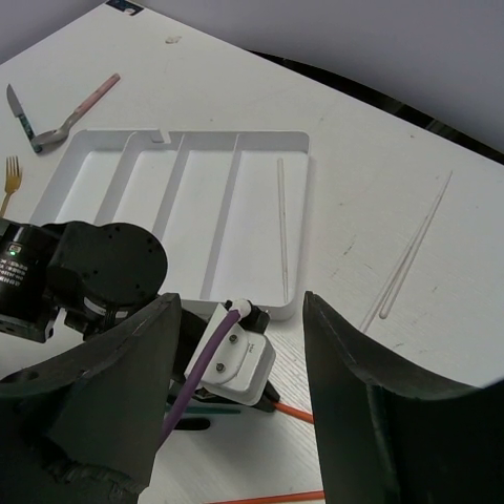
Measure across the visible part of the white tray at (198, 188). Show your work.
Actual size ≈ 36.1 cm
Edge pixels: (35, 208), (303, 226)
Size in the image = √((303 − 35)² + (226 − 208)²) = 269 px
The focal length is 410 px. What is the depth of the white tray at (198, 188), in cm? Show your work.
Depth = focal length × actual size / size in the image = 410 × 36.1 / 269 = 55.0 cm
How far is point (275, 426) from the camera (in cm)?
39.7
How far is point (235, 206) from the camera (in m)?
0.55
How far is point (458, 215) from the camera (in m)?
0.50
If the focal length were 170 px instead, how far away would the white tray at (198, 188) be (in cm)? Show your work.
Depth = focal length × actual size / size in the image = 170 × 36.1 / 269 = 22.8 cm
